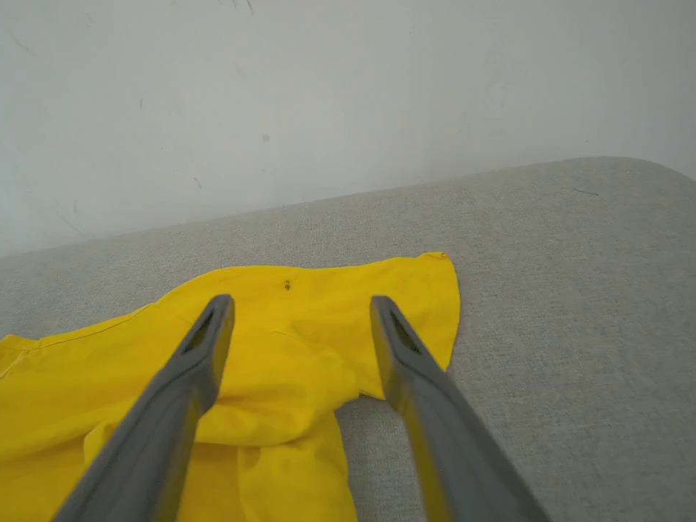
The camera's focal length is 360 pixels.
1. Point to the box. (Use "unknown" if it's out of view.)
unknown
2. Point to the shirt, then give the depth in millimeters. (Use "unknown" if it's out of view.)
x=59, y=392, 220 mm
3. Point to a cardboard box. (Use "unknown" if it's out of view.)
unknown
